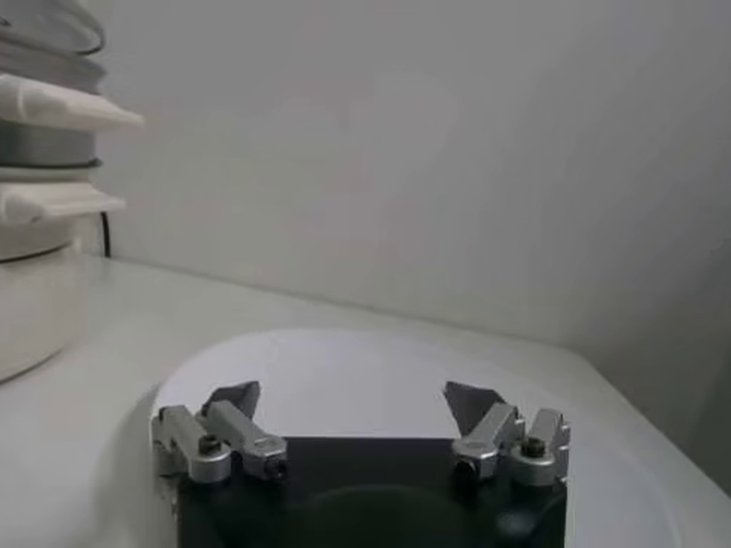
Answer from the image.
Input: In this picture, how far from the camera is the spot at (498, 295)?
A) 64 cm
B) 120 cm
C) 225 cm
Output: A) 64 cm
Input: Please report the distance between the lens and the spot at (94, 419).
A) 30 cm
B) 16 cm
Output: A) 30 cm
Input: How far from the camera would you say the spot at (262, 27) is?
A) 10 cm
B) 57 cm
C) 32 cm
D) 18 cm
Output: B) 57 cm
